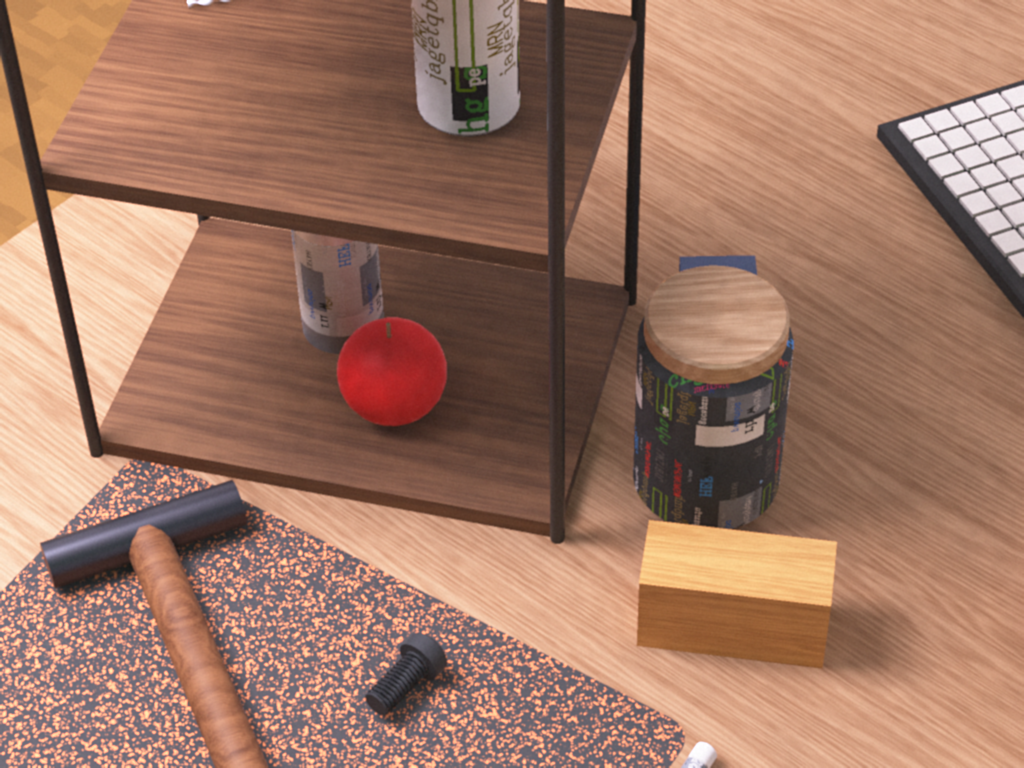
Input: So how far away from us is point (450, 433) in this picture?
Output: 135 centimeters.
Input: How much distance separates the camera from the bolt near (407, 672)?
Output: 123 centimeters.
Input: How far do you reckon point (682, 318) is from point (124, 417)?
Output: 34 centimeters.
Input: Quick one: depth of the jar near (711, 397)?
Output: 122 centimeters.
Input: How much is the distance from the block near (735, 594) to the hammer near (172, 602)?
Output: 30 centimeters.
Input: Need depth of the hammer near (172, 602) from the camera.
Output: 125 centimeters.
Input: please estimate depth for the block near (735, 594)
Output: 121 centimeters.
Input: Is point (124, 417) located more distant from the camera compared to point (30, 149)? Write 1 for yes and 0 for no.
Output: 1
